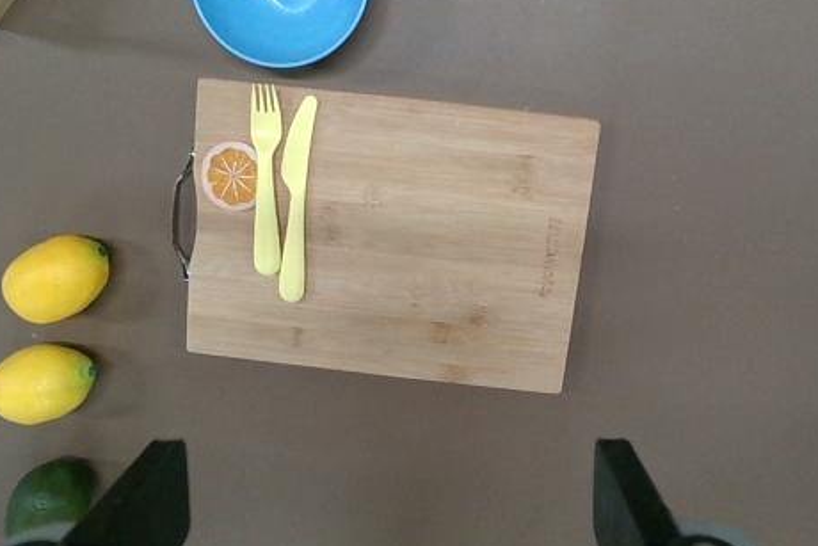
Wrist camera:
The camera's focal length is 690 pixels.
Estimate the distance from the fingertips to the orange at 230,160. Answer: About 44.1 cm.
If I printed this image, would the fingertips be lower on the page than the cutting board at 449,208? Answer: Yes.
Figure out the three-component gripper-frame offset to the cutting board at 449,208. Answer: 2.0 cm to the right / 1.5 cm up / 40.9 cm forward.
